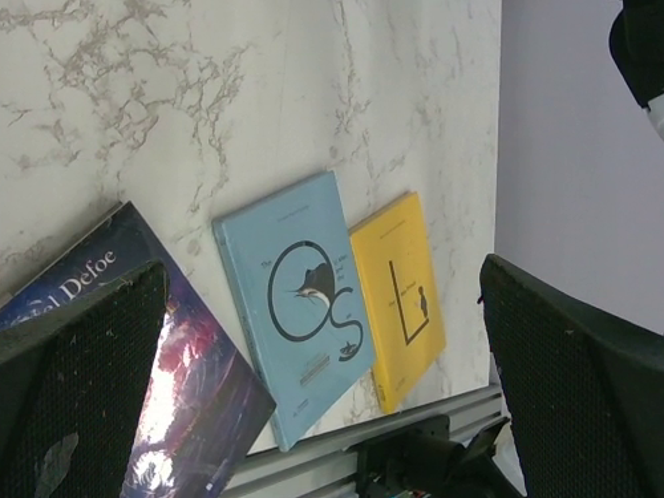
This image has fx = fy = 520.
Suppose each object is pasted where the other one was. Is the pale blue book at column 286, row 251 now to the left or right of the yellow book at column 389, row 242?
right
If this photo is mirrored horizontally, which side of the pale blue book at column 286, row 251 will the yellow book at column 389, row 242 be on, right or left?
left
